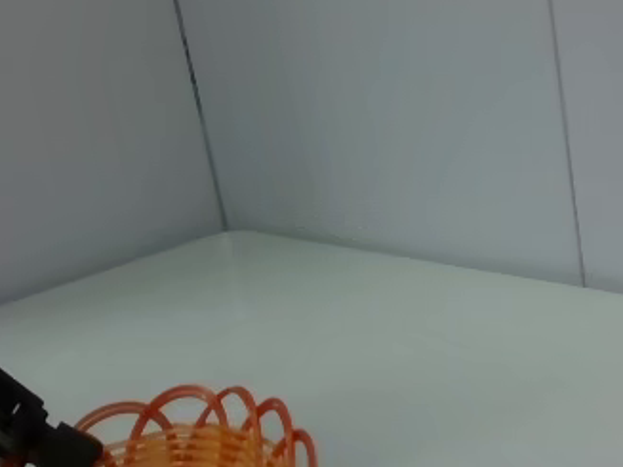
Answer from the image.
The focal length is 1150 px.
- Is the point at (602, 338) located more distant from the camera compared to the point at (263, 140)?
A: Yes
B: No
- B
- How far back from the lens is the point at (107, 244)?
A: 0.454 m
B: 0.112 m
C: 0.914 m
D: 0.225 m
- C
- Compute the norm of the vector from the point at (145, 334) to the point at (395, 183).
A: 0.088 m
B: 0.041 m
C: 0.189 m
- C
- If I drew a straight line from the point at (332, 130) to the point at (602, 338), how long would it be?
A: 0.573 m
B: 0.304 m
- B
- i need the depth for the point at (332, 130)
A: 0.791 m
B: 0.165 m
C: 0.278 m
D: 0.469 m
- A
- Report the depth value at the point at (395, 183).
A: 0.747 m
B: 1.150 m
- A
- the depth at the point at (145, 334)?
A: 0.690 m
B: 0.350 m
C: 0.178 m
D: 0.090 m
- A
